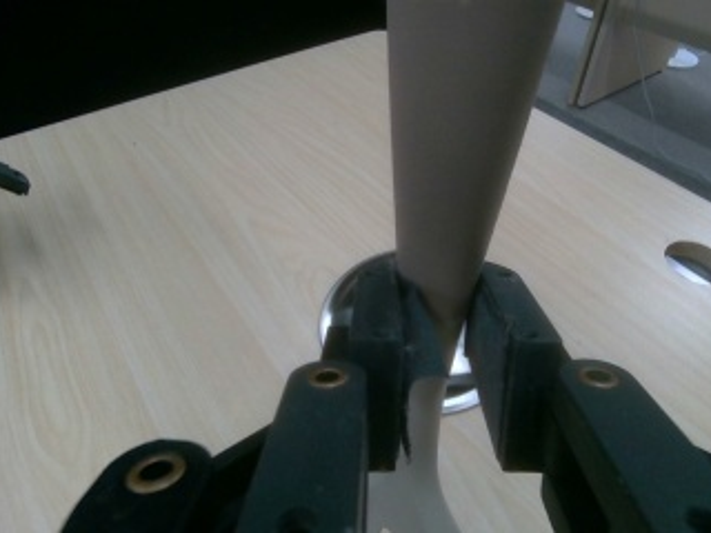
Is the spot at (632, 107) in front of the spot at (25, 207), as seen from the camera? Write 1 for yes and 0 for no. 0
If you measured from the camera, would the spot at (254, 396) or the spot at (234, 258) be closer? The spot at (254, 396).
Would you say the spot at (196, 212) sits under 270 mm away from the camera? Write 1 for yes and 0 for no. 0
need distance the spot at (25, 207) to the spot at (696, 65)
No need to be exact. ~2622 mm.
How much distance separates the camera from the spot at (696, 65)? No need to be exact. ~2092 mm.
